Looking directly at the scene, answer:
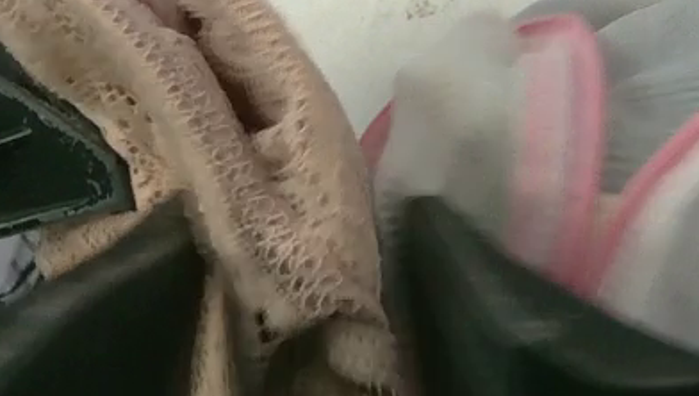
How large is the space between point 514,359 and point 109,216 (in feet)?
0.445

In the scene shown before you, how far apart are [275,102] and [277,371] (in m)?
0.042

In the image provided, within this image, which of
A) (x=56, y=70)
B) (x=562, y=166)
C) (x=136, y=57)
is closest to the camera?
(x=136, y=57)

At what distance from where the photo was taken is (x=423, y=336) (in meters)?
0.097

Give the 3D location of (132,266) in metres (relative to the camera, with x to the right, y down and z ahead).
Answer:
(-0.028, 0.009, 0.100)

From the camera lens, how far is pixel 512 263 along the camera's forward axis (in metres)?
0.106

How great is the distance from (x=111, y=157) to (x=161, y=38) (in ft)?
0.185

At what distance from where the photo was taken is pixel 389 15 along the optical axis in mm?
381

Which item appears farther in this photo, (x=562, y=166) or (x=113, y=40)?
(x=562, y=166)

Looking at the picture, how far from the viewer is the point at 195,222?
120mm

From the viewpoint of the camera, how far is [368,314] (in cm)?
11.5

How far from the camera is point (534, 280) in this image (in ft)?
0.325

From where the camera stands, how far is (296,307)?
0.111m

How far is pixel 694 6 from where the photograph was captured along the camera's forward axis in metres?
0.235

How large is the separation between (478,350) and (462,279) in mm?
24

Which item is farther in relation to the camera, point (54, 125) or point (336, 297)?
point (54, 125)

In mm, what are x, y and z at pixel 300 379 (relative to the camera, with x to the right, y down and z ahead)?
(-8, 27, 122)

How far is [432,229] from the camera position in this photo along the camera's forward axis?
11.8 cm

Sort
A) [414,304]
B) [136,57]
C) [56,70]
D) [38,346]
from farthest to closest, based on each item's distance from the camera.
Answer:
1. [56,70]
2. [136,57]
3. [414,304]
4. [38,346]

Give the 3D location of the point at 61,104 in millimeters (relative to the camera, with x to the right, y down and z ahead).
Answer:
(-68, -22, 180)

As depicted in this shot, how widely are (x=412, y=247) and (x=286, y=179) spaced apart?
22 millimetres

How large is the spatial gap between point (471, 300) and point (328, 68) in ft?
1.079
